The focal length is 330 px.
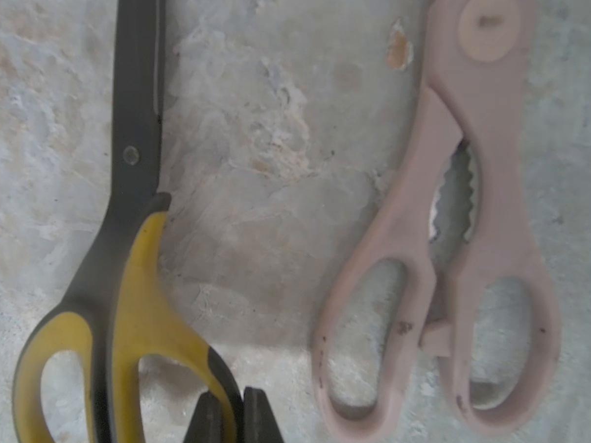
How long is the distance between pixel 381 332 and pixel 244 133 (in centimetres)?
7.9

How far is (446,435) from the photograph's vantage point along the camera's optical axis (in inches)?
5.40

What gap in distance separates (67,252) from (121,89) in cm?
5.4

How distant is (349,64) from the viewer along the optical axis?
0.100 meters

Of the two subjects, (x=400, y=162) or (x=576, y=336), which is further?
(x=576, y=336)

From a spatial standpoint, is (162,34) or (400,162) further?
(400,162)

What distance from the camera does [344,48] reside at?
9.9 cm

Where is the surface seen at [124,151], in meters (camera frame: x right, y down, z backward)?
(-0.049, -0.018, -0.086)

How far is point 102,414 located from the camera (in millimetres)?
81

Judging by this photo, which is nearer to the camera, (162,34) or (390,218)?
(162,34)

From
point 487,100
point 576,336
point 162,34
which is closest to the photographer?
point 162,34

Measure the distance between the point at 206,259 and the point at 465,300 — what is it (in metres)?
0.082

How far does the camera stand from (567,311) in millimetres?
132

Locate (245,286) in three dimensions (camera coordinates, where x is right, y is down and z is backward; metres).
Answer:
(-0.018, 0.020, -0.110)

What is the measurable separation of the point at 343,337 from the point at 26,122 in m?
0.123

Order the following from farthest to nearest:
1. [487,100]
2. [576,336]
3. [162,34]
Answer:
[576,336]
[487,100]
[162,34]

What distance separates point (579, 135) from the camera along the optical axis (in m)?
0.118

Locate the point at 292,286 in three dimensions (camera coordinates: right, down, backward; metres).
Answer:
(-0.002, 0.020, -0.113)

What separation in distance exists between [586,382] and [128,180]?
169mm

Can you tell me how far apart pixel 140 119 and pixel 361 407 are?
4.71 inches

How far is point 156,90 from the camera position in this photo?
85mm

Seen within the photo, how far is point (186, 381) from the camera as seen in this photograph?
11.5cm

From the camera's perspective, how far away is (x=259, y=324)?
4.51 inches
